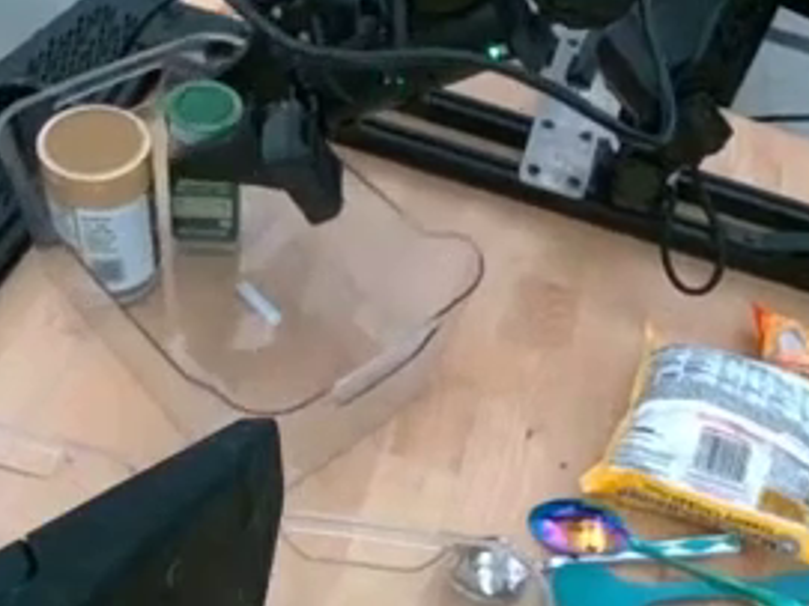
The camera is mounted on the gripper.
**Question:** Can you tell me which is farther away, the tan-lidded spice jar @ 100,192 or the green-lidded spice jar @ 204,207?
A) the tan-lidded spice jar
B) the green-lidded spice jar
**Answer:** B

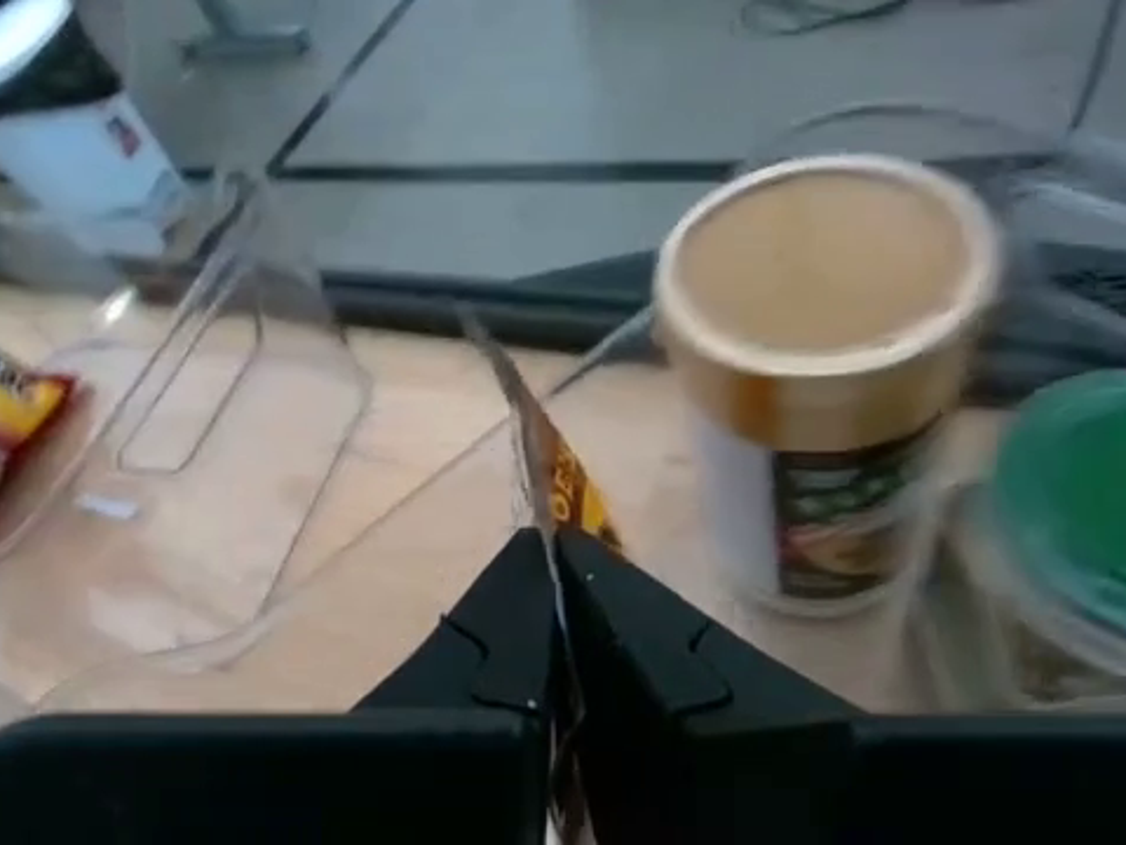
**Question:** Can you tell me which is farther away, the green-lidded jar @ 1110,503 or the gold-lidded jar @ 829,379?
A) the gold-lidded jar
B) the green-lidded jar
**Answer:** A

